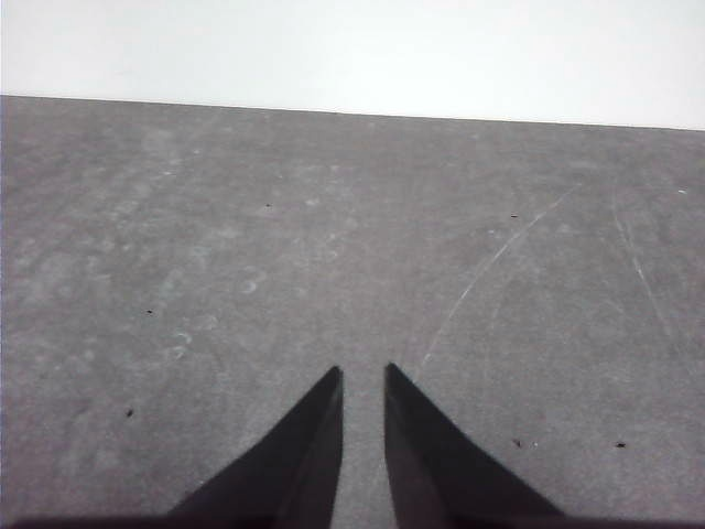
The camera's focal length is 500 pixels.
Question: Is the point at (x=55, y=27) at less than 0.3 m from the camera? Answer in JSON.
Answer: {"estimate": false}

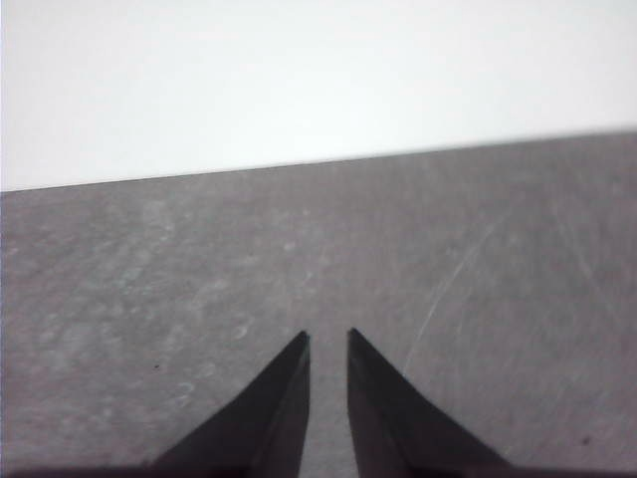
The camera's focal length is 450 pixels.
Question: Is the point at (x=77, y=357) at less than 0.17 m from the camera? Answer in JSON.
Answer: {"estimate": false}

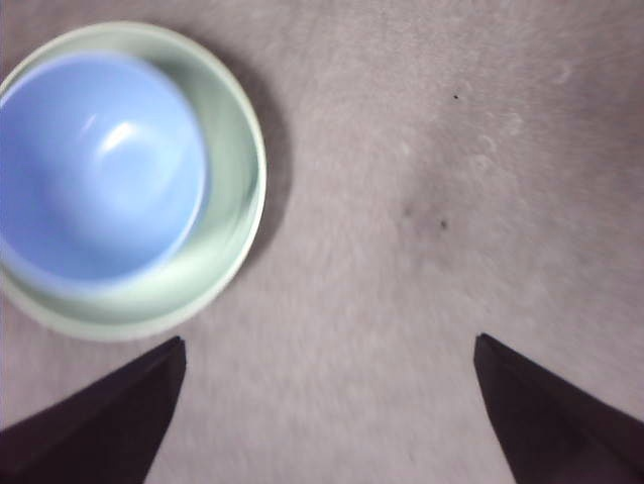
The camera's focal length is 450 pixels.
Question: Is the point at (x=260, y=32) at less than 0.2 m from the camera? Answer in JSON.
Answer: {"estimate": false}

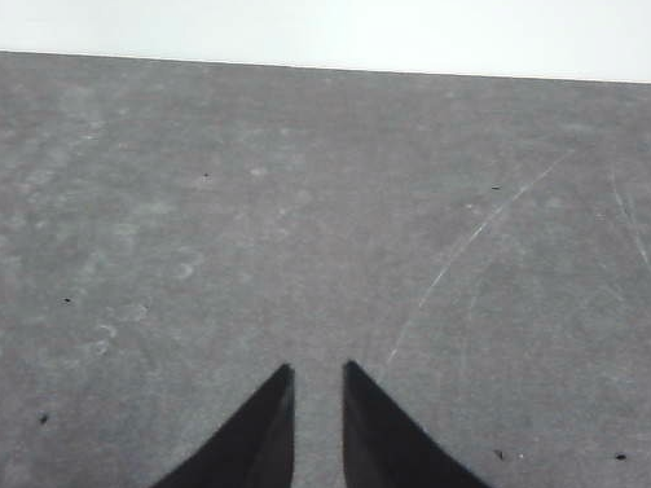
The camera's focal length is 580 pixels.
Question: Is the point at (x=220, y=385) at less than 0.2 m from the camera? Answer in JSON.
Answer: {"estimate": false}

